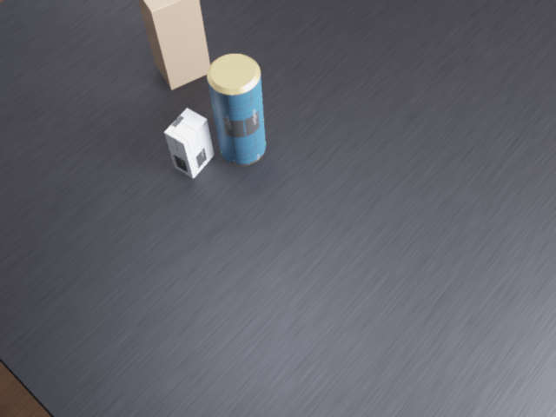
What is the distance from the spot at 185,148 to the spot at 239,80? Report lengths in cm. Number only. 10
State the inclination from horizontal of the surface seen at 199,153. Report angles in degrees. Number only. 90
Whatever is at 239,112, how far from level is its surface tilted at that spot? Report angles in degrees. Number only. 90
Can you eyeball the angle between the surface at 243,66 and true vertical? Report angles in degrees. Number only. 90
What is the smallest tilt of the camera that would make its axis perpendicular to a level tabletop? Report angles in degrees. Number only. 29
